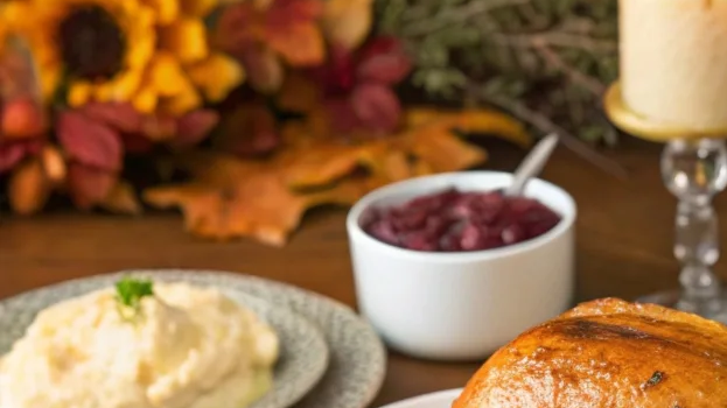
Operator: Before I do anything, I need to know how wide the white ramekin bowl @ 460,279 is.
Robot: Around 0.11 metres
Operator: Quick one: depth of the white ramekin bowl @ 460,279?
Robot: Around 1.39 metres
